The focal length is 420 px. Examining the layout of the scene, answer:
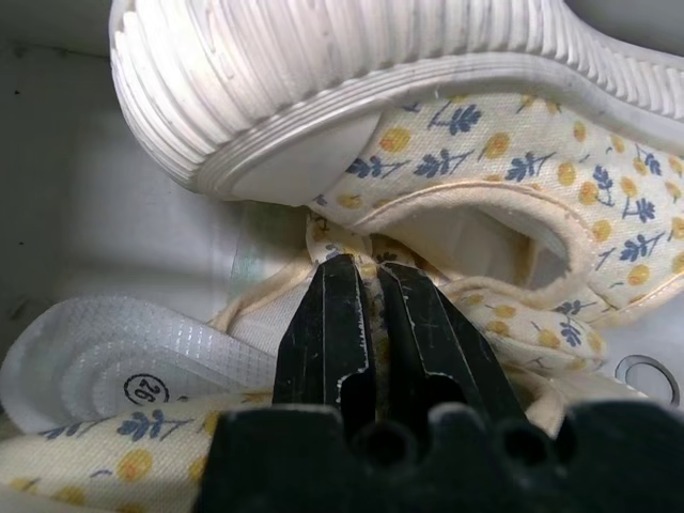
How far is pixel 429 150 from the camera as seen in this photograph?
7.8cm

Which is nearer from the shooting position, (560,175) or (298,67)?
(298,67)

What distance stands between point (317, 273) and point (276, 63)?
41 millimetres

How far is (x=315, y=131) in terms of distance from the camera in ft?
0.23

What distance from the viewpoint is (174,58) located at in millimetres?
62

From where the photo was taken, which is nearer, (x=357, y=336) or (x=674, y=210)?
(x=357, y=336)

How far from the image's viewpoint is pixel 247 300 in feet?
0.40

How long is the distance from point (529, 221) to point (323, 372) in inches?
2.38

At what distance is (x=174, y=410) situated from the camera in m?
0.08

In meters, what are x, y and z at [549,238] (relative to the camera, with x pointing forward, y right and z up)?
(0.097, 0.049, 0.004)

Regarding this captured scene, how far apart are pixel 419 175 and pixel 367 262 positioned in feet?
0.10

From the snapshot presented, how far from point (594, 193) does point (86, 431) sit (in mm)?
116

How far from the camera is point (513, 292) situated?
112 mm

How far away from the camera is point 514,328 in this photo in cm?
9.6

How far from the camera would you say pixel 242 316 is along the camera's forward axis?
121mm

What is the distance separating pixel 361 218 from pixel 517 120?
0.119ft

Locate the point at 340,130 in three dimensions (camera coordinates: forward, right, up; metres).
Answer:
(0.071, 0.001, 0.021)

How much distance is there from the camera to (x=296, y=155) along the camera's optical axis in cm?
7.1

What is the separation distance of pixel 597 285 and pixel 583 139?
0.04 metres

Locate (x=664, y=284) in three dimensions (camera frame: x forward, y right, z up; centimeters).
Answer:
(11.3, 8.9, -0.8)
